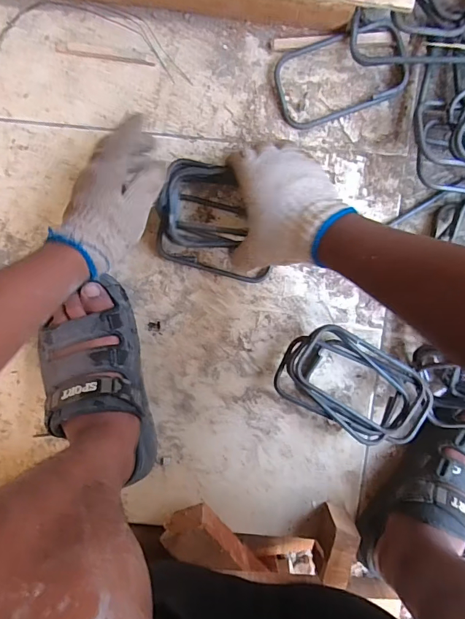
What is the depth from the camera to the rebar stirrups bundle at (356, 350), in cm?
49.2
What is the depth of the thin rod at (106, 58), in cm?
46.6
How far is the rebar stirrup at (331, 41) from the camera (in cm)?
45.7
